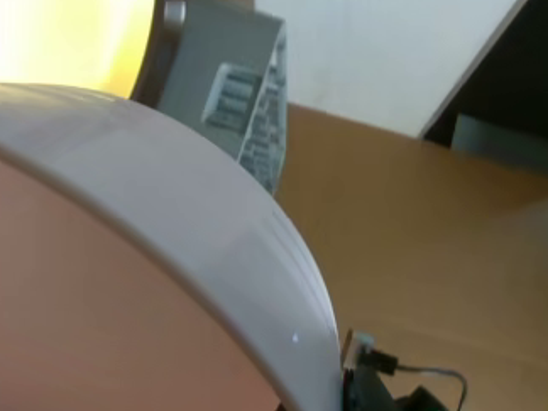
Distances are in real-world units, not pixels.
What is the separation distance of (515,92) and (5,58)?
1009 mm

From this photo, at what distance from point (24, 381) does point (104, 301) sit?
1.14 inches

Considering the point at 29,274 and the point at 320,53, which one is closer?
the point at 29,274

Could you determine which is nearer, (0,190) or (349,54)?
(0,190)

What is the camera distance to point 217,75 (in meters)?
0.520

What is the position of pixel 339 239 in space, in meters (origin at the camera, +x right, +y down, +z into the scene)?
(0.139, 0.071, 1.147)

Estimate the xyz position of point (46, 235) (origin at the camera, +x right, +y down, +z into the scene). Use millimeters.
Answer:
(-52, 7, 133)

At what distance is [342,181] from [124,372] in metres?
1.047

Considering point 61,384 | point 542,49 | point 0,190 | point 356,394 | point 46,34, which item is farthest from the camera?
point 542,49

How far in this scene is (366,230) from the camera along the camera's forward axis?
1148mm

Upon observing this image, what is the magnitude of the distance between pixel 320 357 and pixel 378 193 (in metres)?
1.105

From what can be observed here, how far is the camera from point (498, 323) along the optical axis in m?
1.100

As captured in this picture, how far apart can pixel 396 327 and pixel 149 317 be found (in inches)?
40.51

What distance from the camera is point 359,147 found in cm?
118.5

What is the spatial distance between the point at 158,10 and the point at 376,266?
0.785m

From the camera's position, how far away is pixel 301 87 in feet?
3.666

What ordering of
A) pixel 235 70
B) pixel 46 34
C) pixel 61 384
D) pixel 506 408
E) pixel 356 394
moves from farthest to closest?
pixel 506 408, pixel 235 70, pixel 46 34, pixel 61 384, pixel 356 394

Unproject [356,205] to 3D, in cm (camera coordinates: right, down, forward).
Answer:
(17.7, 0.0, 116.0)

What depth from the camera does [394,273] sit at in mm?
1129

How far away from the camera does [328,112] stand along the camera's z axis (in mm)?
1202

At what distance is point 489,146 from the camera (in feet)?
4.012

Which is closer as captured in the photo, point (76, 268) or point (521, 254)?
point (76, 268)

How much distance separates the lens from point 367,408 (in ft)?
0.239
